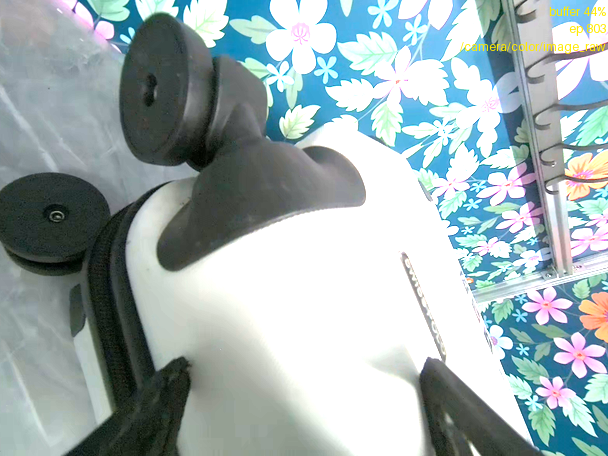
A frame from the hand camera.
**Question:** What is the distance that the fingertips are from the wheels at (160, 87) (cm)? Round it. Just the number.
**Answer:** 12

